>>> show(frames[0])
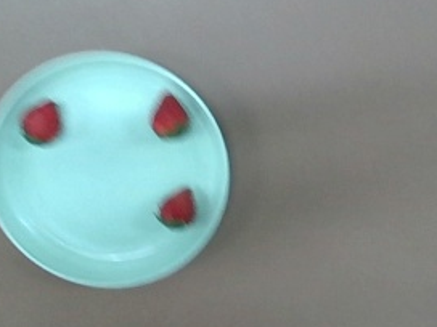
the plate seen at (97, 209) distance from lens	53.4 centimetres
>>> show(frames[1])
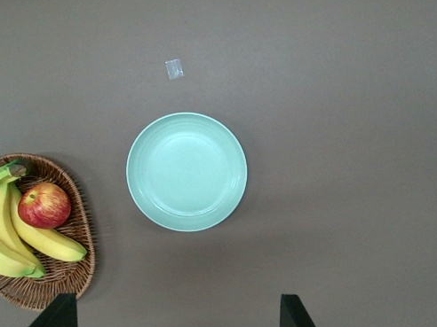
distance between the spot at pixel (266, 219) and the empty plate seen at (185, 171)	16.0 centimetres
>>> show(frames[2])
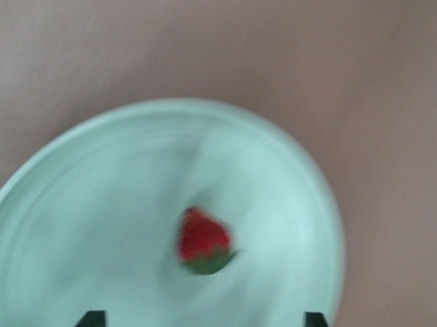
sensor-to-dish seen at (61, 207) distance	19.0 centimetres
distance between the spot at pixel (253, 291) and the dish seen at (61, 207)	12.5 centimetres
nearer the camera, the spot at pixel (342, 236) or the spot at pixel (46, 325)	The spot at pixel (46, 325)
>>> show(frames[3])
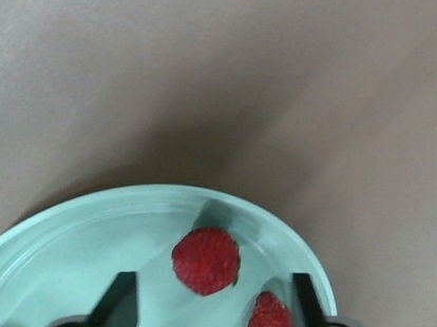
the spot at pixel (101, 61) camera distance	18.2 centimetres
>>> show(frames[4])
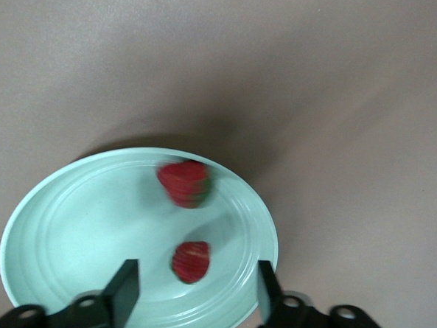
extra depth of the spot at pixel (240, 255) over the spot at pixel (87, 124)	5.5 centimetres
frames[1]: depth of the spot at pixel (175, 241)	60.1 centimetres
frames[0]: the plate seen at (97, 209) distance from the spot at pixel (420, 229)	28.8 centimetres
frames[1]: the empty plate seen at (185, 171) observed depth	58.0 centimetres
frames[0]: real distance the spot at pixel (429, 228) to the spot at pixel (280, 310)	15.5 centimetres
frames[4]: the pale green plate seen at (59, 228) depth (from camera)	20.6 centimetres
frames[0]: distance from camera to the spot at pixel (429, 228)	56.1 centimetres
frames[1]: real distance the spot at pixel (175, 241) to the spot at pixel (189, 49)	32.8 centimetres
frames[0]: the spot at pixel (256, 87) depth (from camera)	52.0 centimetres
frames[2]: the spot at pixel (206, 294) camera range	22.4 centimetres
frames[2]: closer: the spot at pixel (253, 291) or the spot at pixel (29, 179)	The spot at pixel (29, 179)
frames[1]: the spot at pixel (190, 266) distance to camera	60.6 centimetres
